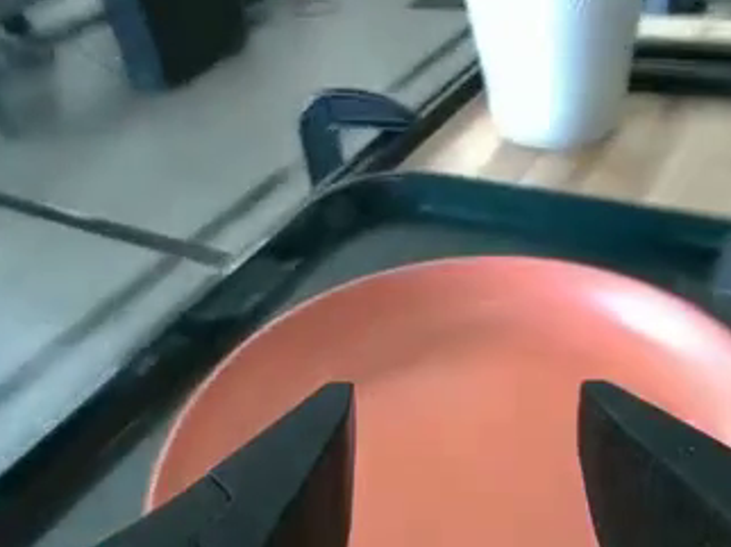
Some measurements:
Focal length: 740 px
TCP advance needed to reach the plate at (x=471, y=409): 206 mm
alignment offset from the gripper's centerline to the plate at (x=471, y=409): right by 18 mm / down by 113 mm
